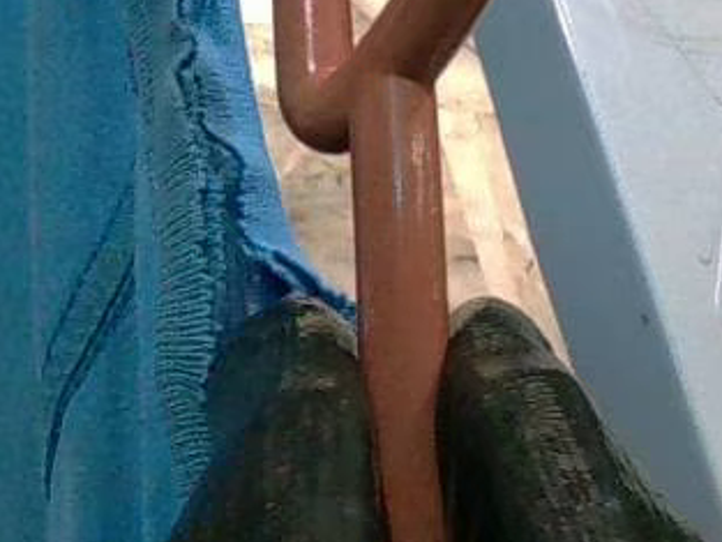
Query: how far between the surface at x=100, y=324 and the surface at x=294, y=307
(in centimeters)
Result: roughly 4.3 centimeters
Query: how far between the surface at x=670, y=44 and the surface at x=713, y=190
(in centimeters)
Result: roughly 7.0 centimeters
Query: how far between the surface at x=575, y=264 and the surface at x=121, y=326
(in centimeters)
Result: roughly 24.0 centimeters
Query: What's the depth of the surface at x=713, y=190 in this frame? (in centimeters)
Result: Estimated at 37.8 centimeters.
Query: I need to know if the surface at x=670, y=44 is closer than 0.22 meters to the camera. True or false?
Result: False
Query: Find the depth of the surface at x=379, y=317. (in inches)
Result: Somewhere near 3.2 inches.
